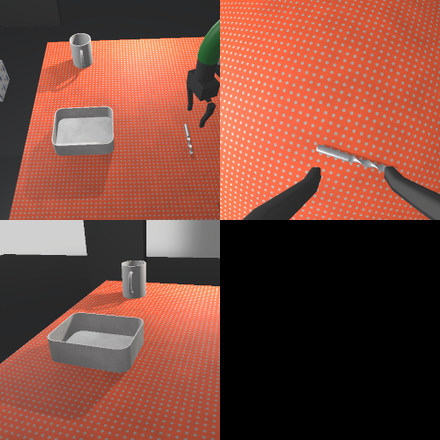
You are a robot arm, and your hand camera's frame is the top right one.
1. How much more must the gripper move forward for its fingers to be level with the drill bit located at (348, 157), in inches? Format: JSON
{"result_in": 3.5}
